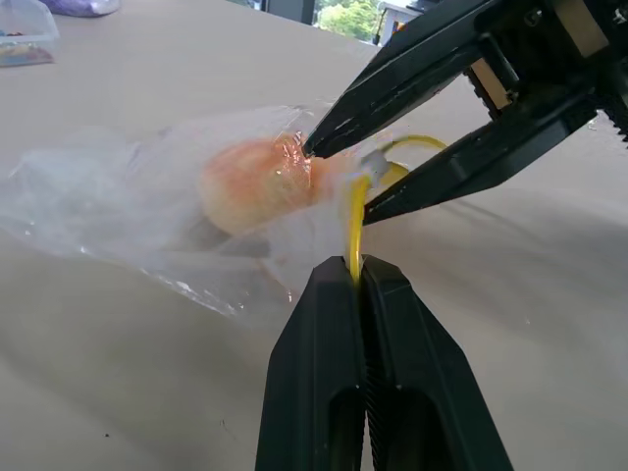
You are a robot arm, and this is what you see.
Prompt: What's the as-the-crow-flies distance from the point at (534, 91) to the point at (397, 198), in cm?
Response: approximately 6 cm

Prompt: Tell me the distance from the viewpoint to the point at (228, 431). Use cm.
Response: approximately 13 cm

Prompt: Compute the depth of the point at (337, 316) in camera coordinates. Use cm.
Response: approximately 7 cm

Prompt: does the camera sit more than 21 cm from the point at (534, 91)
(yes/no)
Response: no

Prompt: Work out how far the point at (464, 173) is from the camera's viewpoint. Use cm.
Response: approximately 12 cm

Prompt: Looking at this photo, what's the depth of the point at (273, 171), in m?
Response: approximately 0.18 m

